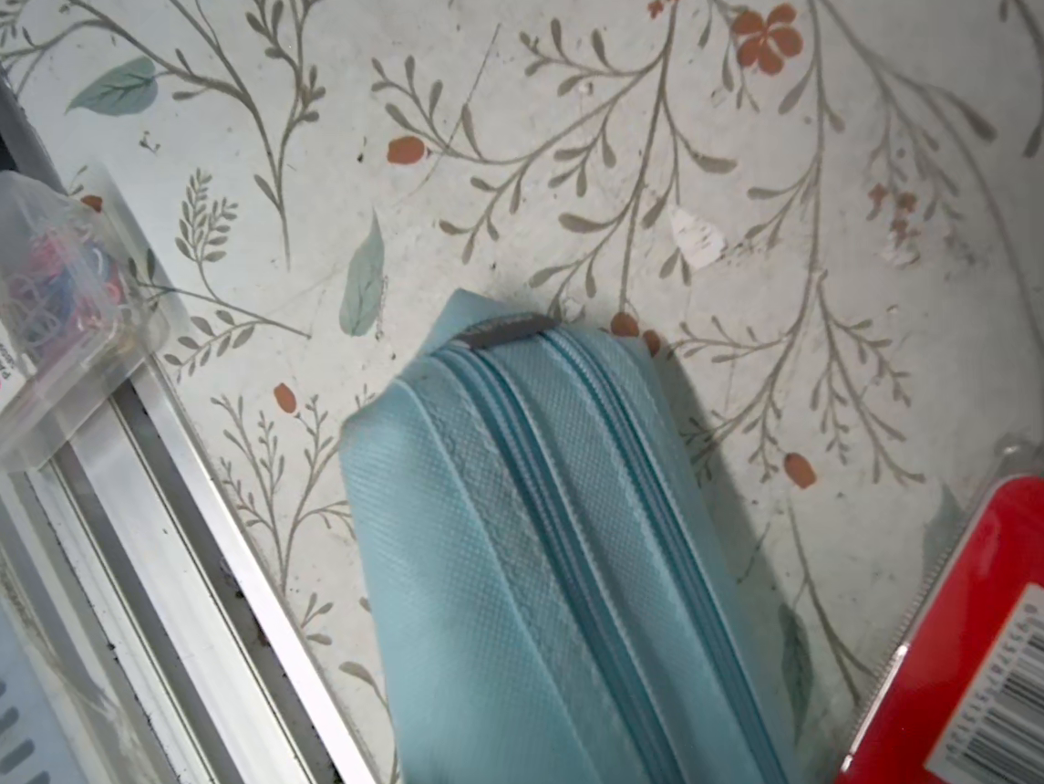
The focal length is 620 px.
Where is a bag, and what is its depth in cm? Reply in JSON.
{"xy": [592, 757], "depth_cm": 9.7}
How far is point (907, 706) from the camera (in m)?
0.130
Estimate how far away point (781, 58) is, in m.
0.139
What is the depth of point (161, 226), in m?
0.180
